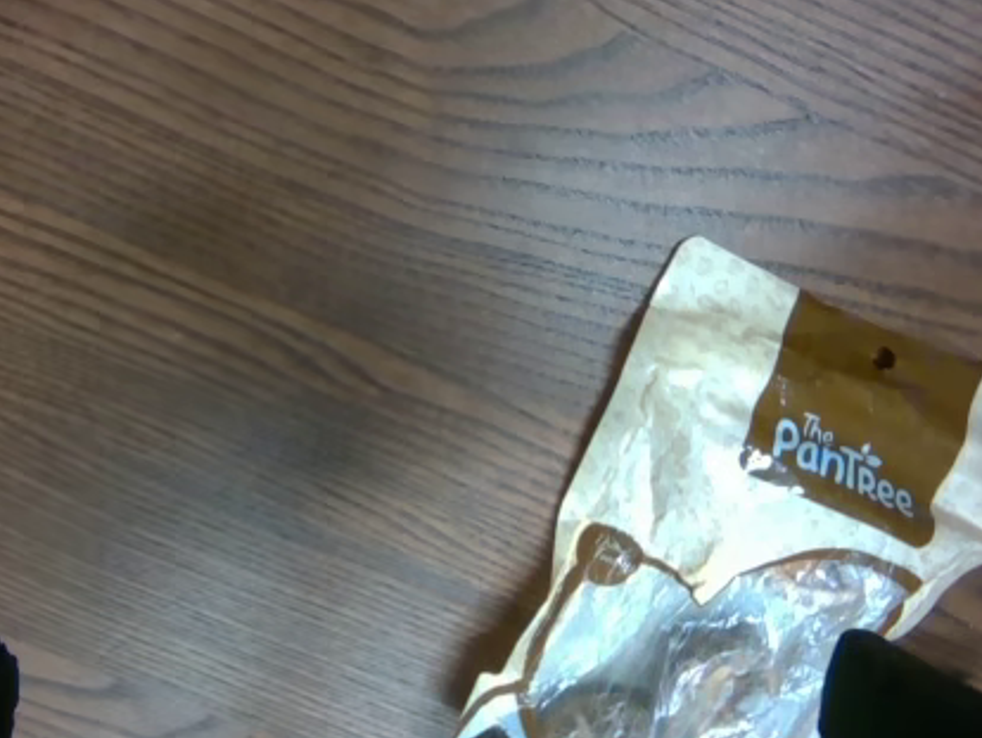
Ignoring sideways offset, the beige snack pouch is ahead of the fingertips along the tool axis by 14 cm.
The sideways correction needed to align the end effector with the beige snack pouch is 13 cm to the right.
